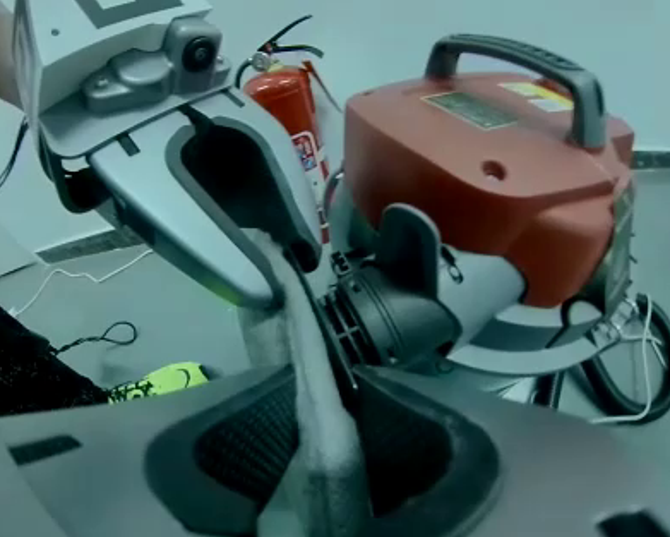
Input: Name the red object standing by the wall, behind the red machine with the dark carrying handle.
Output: A fire extinguisher
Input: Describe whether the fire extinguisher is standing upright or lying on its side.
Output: The fire extinguisher is standing upright.
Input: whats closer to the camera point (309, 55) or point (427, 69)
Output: point (427, 69)
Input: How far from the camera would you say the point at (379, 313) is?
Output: 5 inches
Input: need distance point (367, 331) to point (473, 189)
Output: 3 inches
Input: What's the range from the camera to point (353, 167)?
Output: 7 inches
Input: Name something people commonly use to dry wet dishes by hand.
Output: A tea towel
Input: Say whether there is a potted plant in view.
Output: No, there isn't one.
